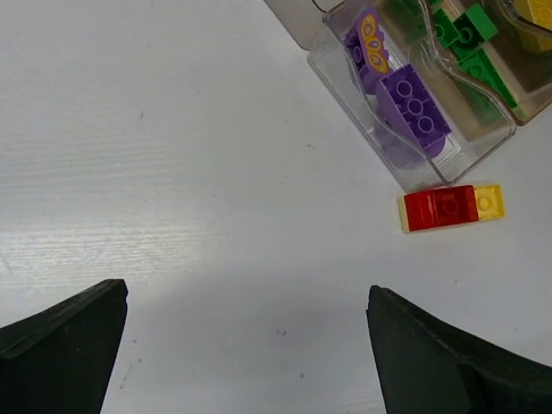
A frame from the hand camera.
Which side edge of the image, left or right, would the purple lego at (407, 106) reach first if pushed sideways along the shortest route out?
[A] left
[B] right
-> [B]
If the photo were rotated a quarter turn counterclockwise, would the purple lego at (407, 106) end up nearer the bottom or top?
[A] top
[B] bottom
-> [A]
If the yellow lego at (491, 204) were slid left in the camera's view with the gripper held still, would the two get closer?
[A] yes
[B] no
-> [A]
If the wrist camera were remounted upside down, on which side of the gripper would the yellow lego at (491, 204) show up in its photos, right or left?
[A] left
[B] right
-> [A]
